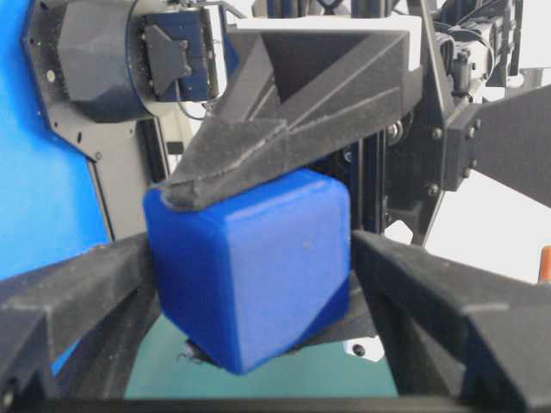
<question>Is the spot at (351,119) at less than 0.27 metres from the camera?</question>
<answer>Yes.</answer>
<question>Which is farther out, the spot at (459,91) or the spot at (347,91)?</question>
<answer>The spot at (459,91).</answer>
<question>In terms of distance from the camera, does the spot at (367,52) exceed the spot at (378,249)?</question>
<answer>Yes.</answer>
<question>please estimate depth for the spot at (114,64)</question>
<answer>About 0.530 metres.</answer>
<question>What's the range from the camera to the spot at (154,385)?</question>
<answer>About 0.688 metres.</answer>
